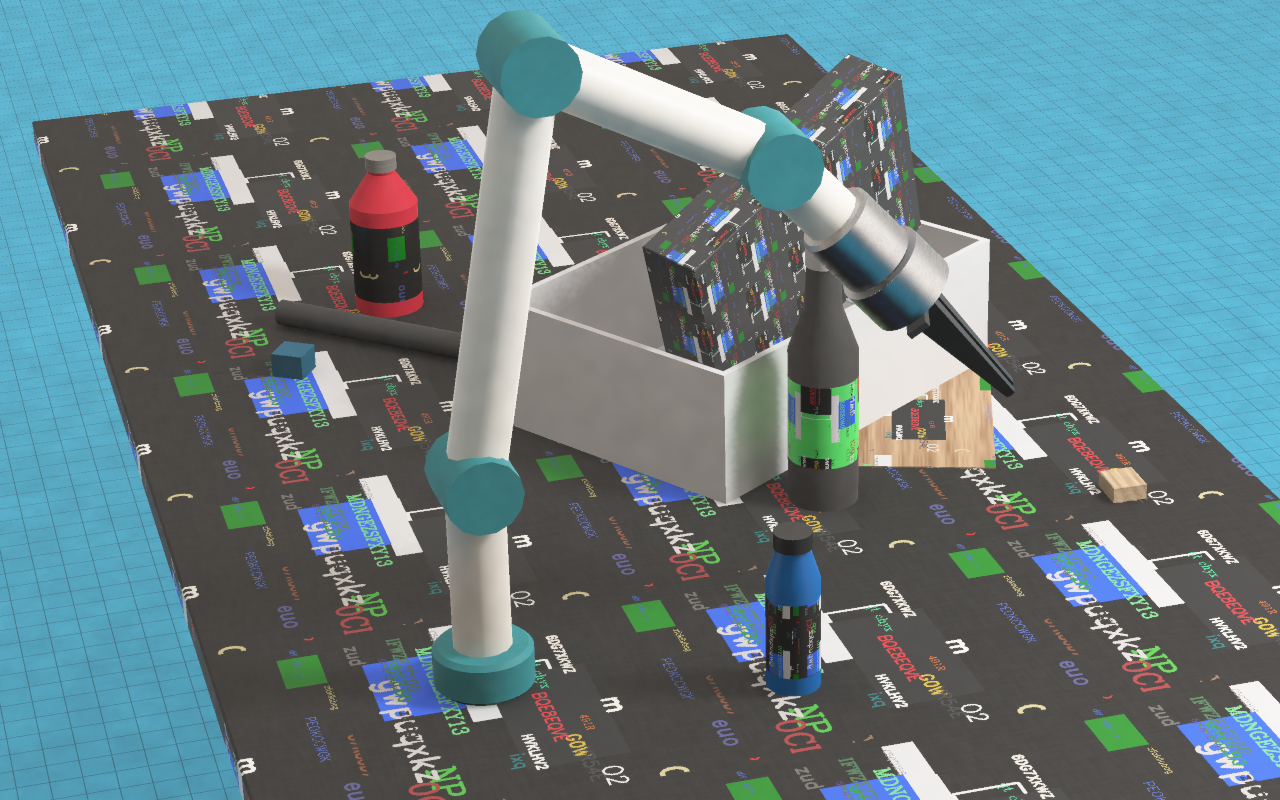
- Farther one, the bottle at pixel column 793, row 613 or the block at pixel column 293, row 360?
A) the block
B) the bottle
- A
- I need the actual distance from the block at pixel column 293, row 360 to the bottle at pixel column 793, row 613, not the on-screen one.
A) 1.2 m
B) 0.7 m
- B
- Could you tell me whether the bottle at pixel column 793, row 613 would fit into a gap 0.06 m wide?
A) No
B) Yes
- B
